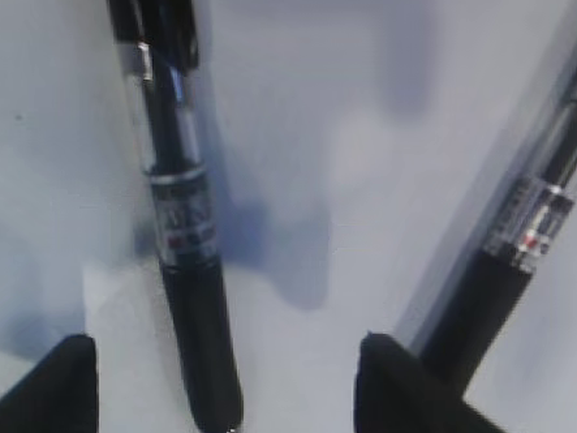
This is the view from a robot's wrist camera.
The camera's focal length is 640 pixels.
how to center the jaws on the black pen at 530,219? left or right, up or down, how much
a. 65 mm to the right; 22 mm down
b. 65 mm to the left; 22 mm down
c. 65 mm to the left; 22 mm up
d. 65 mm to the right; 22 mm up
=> d
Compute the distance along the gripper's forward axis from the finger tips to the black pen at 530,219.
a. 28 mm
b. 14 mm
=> a
